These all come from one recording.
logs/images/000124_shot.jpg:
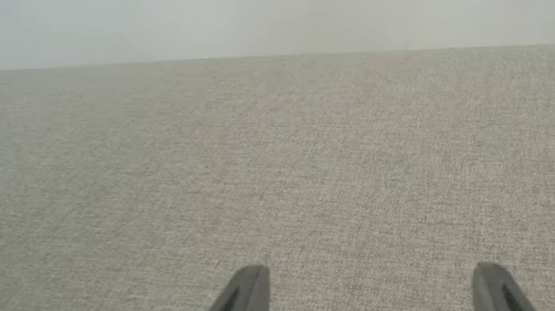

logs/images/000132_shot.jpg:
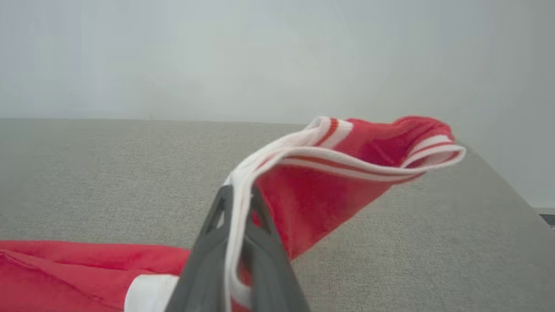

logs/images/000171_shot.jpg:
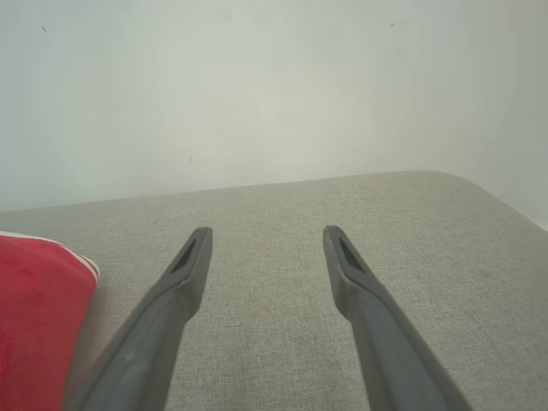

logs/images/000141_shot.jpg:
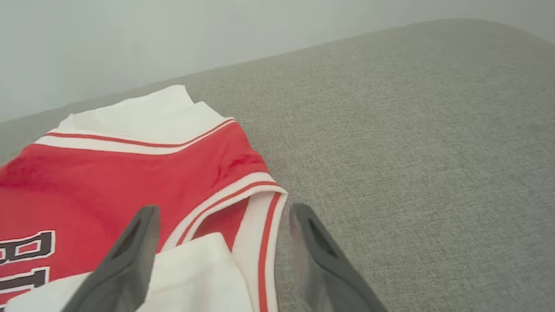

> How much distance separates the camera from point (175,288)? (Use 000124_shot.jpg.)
17.9 cm
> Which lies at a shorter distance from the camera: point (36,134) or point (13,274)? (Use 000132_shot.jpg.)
point (13,274)
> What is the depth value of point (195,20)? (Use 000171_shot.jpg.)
42.2 cm
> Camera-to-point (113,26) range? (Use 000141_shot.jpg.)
45.6 cm
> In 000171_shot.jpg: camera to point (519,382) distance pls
15.7 cm
